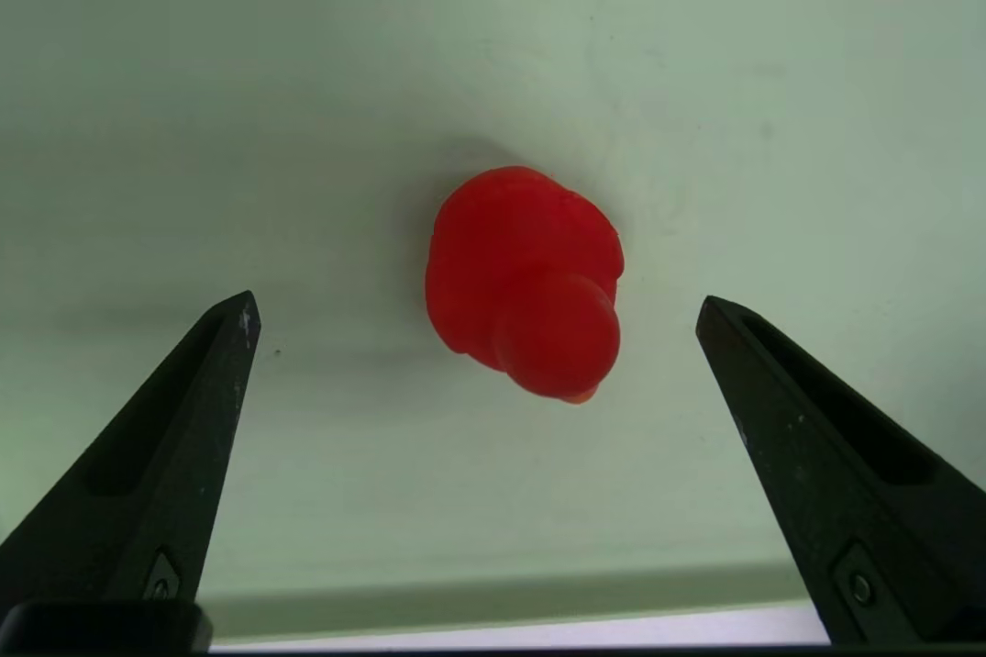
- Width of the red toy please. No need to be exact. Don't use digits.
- four centimetres
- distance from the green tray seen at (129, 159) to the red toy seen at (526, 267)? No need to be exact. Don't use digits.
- nine centimetres
